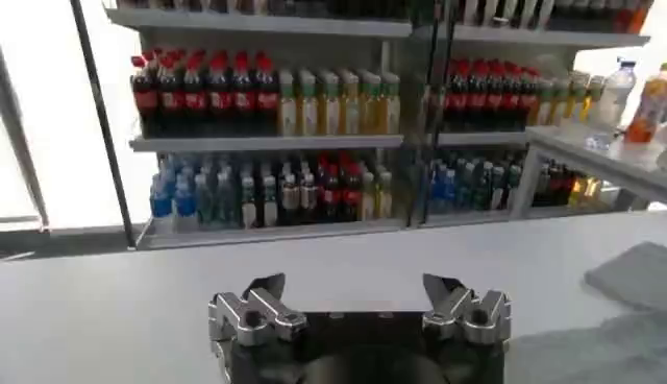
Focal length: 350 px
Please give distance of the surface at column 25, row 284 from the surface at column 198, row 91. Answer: approximately 808 mm
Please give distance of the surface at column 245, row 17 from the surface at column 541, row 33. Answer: approximately 1008 mm
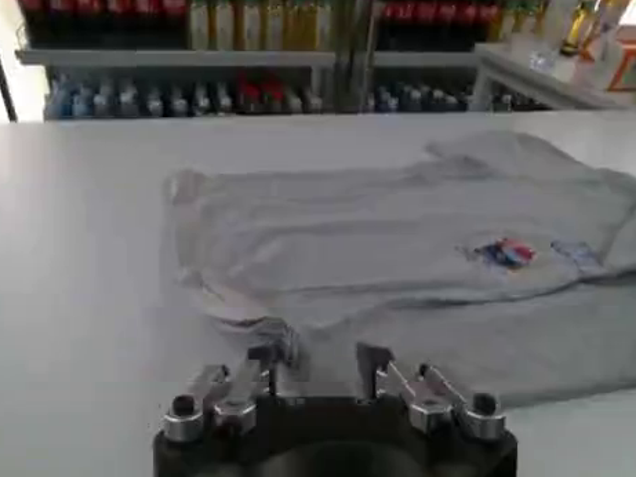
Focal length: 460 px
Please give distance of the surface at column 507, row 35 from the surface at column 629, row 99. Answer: approximately 694 mm
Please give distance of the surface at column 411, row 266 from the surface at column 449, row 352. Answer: approximately 99 mm
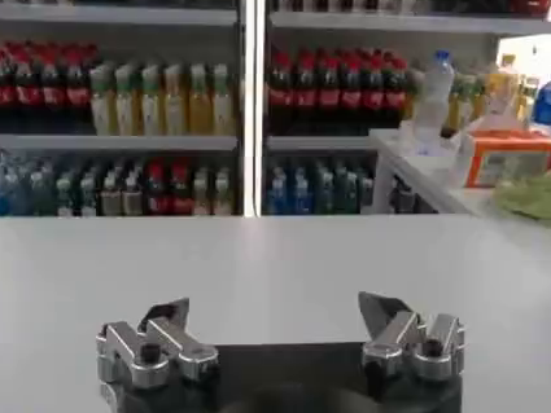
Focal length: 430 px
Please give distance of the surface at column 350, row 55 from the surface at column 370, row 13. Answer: approximately 221 mm
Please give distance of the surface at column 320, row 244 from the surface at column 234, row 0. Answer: approximately 946 mm
